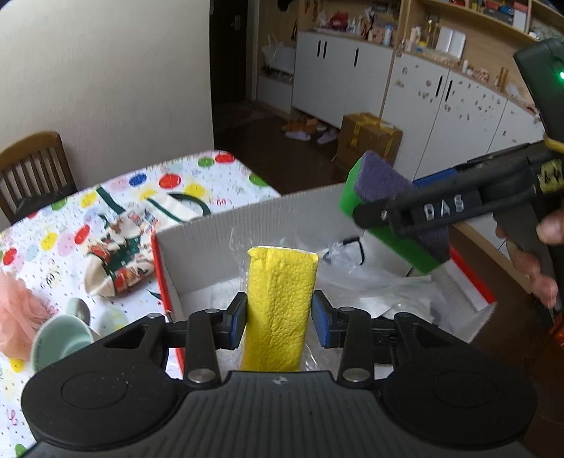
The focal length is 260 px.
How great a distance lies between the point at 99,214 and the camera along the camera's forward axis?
37.1cm

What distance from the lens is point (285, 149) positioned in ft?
6.657

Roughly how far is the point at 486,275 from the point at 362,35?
79.73 inches

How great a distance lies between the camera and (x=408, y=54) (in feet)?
4.026

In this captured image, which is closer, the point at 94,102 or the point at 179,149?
the point at 94,102

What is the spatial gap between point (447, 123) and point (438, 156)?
0.753 ft

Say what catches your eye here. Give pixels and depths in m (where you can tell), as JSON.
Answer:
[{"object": "pale green mug", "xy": [60, 338]}, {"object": "dotted tablecloth", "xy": [148, 183], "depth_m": 0.436}, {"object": "yellow sponge", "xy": [280, 303], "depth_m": 0.127}, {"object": "pink bath pouf", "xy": [18, 310]}]

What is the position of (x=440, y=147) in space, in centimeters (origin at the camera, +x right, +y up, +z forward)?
(100.6, 54.3, 136.4)

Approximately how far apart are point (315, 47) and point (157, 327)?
2316mm

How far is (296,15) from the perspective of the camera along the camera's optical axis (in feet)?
6.392

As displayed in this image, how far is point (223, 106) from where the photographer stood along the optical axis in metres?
2.597

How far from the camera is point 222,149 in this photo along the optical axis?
6.500 feet

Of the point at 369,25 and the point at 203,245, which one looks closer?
the point at 203,245

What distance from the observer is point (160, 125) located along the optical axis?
3.352ft

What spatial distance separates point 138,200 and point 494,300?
51.1 cm

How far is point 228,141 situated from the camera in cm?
208.2

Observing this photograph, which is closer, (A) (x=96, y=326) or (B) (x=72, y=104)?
(A) (x=96, y=326)

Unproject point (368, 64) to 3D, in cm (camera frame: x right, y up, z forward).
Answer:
(62.3, 118.5, 148.5)
